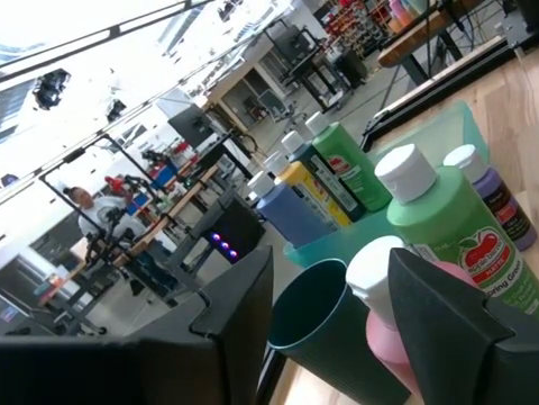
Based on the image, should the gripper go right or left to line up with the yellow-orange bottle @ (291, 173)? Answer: left
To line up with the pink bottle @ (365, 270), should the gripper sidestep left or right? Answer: right
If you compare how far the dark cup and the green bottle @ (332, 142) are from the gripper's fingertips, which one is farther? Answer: green bottle
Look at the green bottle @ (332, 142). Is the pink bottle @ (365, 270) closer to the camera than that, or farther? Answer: closer
